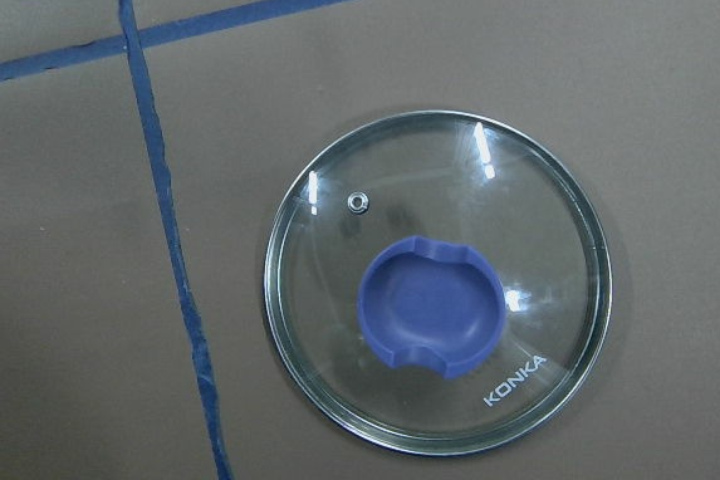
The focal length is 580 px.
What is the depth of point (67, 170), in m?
0.311
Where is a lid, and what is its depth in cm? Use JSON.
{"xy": [440, 282], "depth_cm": 25.4}
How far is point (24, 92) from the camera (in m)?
0.311
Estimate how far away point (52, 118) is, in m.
0.311
